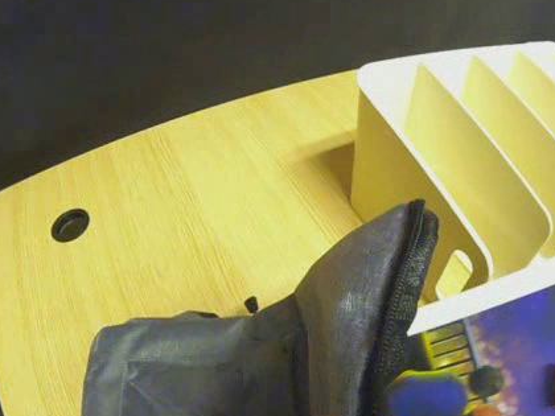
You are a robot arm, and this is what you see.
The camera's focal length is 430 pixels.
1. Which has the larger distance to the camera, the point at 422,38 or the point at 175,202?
the point at 422,38
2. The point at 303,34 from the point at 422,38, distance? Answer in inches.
About 9.3 inches apart.
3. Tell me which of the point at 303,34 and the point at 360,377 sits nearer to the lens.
The point at 360,377 is nearer the lens.
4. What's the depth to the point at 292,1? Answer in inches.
Looks like 21.2 inches.
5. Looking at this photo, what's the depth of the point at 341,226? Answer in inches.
18.7 inches from the camera.
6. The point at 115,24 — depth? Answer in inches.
18.0 inches, roughly.
